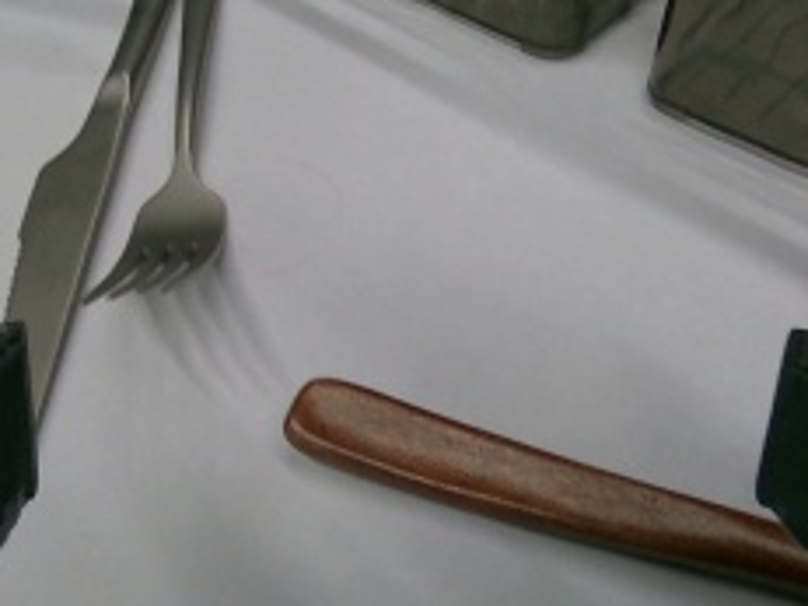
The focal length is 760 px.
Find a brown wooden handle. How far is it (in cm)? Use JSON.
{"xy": [529, 485], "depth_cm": 13.1}
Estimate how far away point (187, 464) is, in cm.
14.6
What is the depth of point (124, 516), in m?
0.141
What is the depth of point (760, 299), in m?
0.154
